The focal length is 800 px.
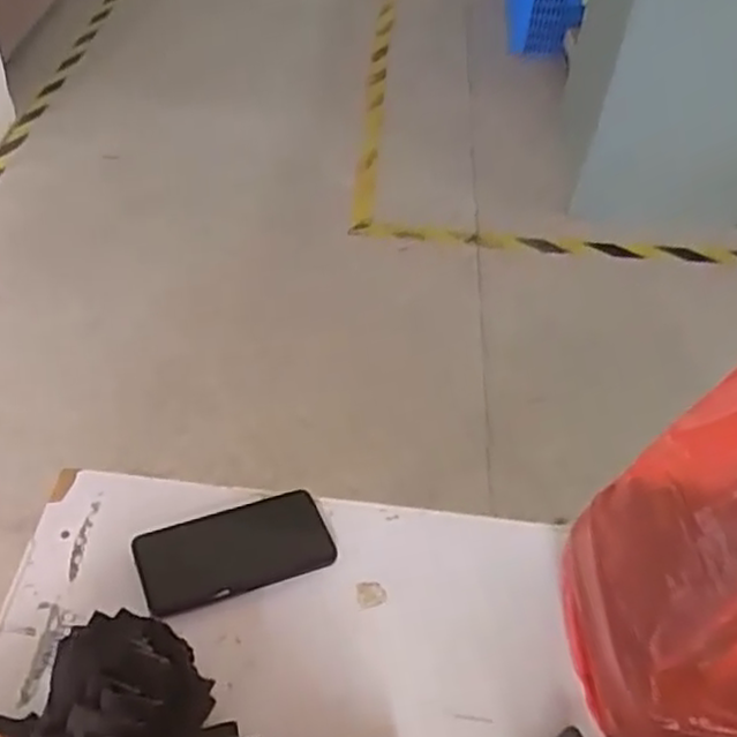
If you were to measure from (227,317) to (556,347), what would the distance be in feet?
2.76

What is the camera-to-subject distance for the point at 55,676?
20.19 inches

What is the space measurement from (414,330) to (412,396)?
7.98 inches

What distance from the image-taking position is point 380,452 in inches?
77.37

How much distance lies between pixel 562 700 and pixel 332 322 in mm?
1582

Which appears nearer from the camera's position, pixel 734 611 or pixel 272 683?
pixel 734 611

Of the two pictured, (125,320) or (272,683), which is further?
(125,320)

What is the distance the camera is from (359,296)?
221.1 cm

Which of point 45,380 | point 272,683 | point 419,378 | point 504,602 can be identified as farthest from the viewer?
point 419,378

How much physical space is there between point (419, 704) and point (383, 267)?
1757mm

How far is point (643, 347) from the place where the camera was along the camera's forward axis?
6.719 ft

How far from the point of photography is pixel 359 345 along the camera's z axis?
7.025 ft

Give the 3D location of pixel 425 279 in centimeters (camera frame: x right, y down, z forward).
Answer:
(14.3, -24.6, 228.0)

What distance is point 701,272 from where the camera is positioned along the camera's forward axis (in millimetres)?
2180

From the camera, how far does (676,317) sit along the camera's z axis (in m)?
2.07

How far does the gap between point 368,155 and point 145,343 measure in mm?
1131

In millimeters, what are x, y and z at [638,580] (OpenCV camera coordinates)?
(177, 143, 571)

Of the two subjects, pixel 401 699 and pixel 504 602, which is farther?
pixel 504 602

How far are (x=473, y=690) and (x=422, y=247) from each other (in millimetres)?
1810

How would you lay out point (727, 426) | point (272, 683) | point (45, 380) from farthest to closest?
1. point (45, 380)
2. point (272, 683)
3. point (727, 426)

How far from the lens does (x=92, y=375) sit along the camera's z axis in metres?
1.86

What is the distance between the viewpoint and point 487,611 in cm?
67.8

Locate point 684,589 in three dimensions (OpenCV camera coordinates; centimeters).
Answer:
(20.0, 14.4, 55.2)
